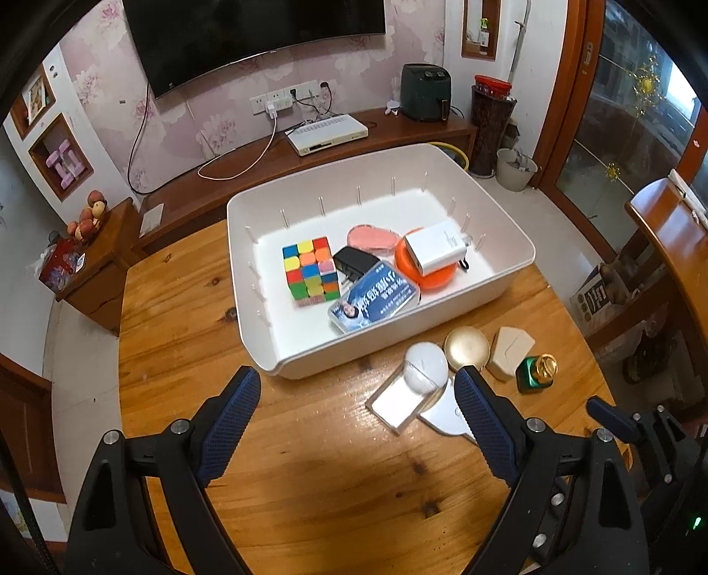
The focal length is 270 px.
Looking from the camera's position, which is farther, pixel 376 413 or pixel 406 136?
pixel 406 136

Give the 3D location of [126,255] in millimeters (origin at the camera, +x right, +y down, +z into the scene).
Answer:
(-942, -168, 821)

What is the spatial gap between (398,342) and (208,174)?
3.968 feet

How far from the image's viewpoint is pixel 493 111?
40.40 inches

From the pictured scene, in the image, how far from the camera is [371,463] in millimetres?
235

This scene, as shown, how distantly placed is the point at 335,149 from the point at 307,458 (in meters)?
1.10

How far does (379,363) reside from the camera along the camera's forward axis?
0.946ft

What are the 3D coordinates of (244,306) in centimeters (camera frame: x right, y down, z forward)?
(-10.8, 1.0, 25.0)

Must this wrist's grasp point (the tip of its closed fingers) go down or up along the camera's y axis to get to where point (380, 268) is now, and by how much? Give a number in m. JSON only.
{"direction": "up", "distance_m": 0.065}

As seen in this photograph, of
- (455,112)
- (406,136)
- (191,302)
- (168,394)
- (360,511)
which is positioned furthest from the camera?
(455,112)

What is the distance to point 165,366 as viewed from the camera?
296 mm

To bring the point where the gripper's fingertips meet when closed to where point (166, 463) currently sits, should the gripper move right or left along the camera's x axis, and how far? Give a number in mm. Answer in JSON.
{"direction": "left", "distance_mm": 49}

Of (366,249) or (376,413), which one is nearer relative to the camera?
(376,413)

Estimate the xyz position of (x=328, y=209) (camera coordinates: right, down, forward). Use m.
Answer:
(-0.041, -0.131, 0.398)

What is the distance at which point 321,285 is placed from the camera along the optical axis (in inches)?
11.72

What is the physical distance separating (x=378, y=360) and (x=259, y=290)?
17.4 cm

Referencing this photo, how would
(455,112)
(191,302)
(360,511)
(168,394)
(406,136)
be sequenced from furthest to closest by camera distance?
(455,112), (406,136), (191,302), (168,394), (360,511)

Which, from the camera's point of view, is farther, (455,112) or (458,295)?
(455,112)

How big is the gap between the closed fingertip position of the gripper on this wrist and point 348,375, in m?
0.16

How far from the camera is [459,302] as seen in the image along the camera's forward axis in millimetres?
255

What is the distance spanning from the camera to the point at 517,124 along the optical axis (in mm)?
1208

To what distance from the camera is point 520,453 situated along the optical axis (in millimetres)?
60

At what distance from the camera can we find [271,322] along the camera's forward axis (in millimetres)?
318

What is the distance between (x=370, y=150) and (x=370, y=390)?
105.2 centimetres

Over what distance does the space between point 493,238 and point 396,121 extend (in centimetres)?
114.7

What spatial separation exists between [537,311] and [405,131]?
110.8 cm

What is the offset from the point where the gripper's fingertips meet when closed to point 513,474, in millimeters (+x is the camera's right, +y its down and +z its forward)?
(47, 17, -74)
